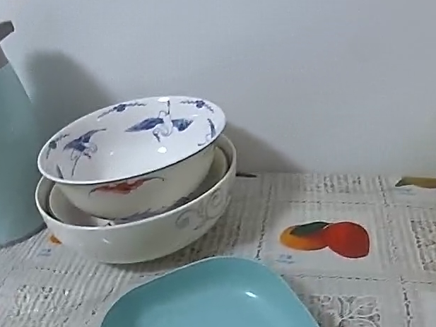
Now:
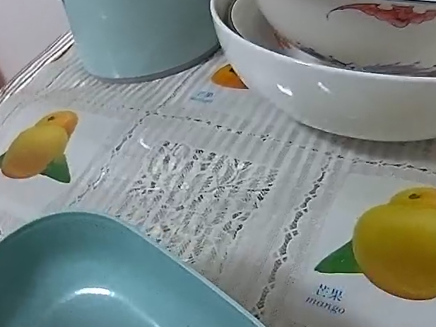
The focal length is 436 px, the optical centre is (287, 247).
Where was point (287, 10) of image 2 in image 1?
[71, 194]
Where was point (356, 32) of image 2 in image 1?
[106, 201]
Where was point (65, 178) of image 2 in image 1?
out of view
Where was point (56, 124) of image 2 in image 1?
out of view
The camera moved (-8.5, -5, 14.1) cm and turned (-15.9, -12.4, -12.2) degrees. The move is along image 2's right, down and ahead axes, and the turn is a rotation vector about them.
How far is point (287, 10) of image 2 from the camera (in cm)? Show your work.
In image 1: (71, 194)
Lens distortion: too large to triangulate
Depth ≈ 19.0 cm
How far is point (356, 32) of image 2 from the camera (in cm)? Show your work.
In image 1: (106, 201)
Lens distortion: too large to triangulate
Depth ≈ 18.0 cm
